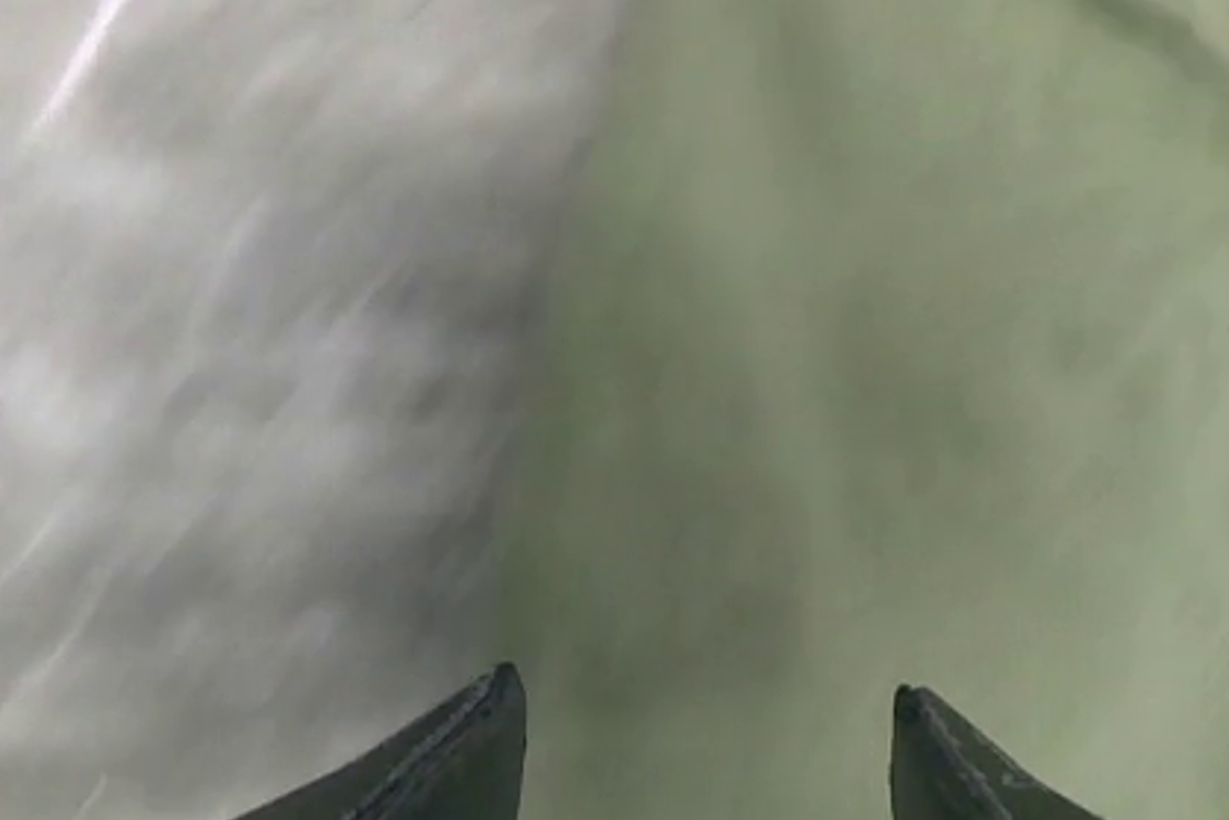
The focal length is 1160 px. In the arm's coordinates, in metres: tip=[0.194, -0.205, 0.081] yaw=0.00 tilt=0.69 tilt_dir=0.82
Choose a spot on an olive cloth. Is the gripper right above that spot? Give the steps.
Olive cloth: pixel (1080, 245)
Spot straight below the gripper: (529, 533)
Error right in the image ≈ 0.119 m
Error up in the image ≈ 0.044 m
Image right, in the arm's axes = (cos(yaw), sin(yaw)) = (cos(0.00), sin(0.00)) = (1.000, 0.000)
Image up, in the arm's axes = (-sin(yaw), cos(yaw)) = (0.000, 1.000)
Move = error right · image right + error up · image up = 0.119 · (1.000, 0.000) + 0.044 · (0.000, 1.000) = (0.119, 0.044) m
Goal = tip + move = (0.194, -0.205) + (0.119, 0.044) = (0.313, -0.161) m
Length of the move = √(0.119² + 0.044²) = 0.127 m
Lined up (within 0.02 m)? 0.127 ≥ 0.02, so no
